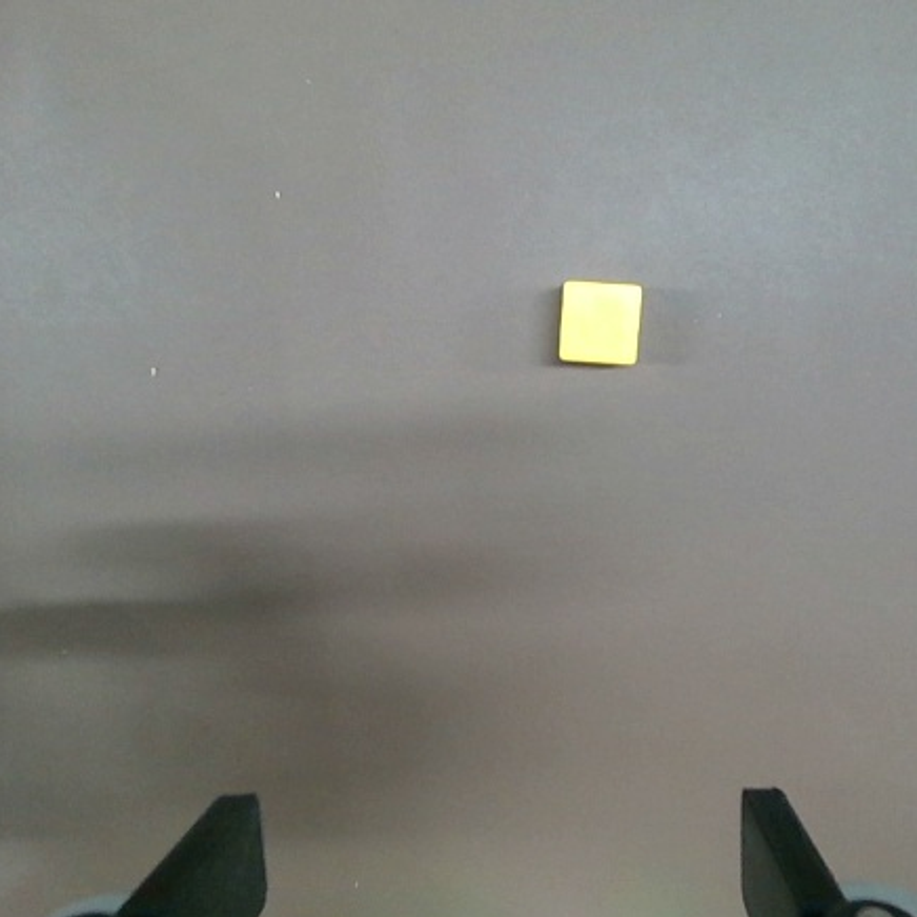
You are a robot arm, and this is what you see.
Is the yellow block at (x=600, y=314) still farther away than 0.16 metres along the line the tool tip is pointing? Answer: yes
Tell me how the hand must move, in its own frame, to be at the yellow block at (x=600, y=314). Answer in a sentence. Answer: The fingertips will meet the yellow block at (x=600, y=314) after a gripper-frame move of 4.3 centimetres right, 14.2 centimetres up and 38.2 centimetres forward.
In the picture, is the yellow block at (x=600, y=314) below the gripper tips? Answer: No.
